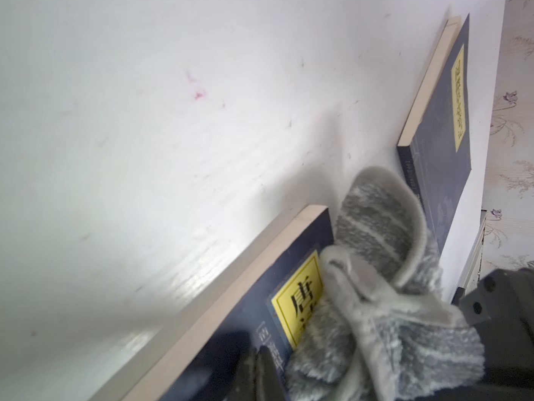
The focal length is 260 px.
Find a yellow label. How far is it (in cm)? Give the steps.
Pixel: (295, 300)
Edge pixels: (282, 326), (317, 254)
Span in the image = sqrt((317 - 282)^2 + (326 - 254)^2) = 80 px
Real span ≈ 3.4 cm
Depth = focal length * real span / span in the image = 260 * 3.4 / 80 = 11.1 cm
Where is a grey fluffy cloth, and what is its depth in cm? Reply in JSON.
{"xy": [388, 344], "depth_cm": 10.6}
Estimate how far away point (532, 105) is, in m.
0.472
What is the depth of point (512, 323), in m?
0.132
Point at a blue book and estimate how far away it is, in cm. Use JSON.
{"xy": [267, 319], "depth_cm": 9.8}
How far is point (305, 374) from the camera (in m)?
0.105
